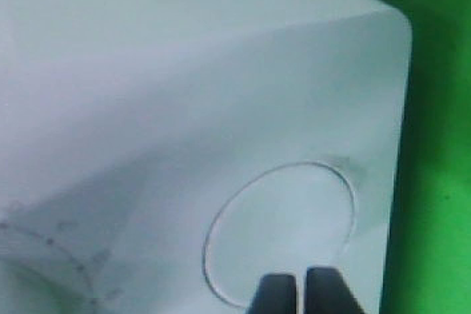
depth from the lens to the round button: 5 inches
